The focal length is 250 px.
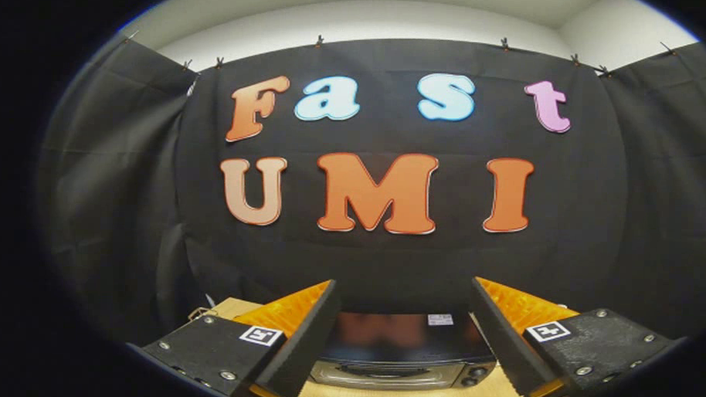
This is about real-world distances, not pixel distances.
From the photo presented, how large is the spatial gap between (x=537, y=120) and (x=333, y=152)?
754 mm

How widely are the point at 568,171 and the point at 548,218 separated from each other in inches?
9.01

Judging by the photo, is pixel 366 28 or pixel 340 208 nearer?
pixel 340 208

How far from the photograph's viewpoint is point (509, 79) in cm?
71.5

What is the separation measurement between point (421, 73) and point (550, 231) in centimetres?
80.6

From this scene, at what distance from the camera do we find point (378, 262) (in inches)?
31.90

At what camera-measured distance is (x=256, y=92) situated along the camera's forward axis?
892 millimetres

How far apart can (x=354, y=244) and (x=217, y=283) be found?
2.275 ft

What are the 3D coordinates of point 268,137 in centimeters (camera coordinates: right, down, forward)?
(-32.1, -25.1, 87.9)

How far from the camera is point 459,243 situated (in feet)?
2.481

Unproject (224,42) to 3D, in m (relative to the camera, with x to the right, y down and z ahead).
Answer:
(-1.053, -1.295, 1.338)

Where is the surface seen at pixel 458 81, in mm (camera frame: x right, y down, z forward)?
(352, -480, 747)

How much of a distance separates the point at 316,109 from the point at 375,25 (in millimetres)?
941

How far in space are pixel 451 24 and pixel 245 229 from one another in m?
1.715

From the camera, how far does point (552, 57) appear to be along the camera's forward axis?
0.675 m

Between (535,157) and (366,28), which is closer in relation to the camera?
(535,157)

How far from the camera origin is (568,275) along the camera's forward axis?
673 millimetres

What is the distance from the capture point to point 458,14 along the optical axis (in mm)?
1122

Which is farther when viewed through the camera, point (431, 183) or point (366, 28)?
point (366, 28)

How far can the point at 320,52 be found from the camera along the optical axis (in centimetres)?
84.8

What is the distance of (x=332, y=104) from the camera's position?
829mm
